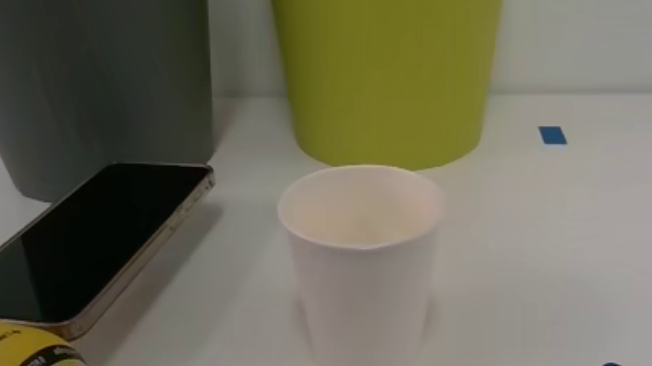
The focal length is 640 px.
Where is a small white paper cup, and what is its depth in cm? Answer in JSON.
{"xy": [361, 256], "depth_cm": 24.1}
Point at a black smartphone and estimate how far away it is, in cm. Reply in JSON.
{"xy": [75, 259], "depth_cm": 31.0}
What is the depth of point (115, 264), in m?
0.306
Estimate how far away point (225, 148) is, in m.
0.528
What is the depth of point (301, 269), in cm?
26.1
